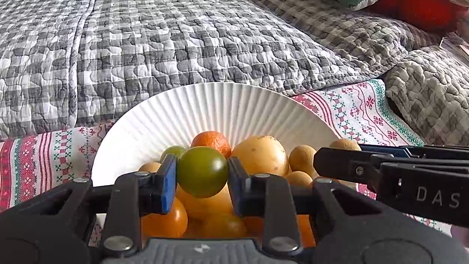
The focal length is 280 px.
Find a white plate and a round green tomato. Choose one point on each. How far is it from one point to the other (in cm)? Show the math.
White plate: pixel (240, 110), depth ≈ 27.5 cm
Round green tomato: pixel (202, 172), depth ≈ 13.6 cm
Gap across the image ≈ 4.5 cm
Depth gap = 27.5 − 13.6 = 13.9 cm
Straight-line distance = √(gap across the image² + depth gap²) = √(4.5² + 13.9²) = 14.6 cm
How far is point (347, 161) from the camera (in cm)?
13.7
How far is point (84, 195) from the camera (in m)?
0.084
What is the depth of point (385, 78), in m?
0.333
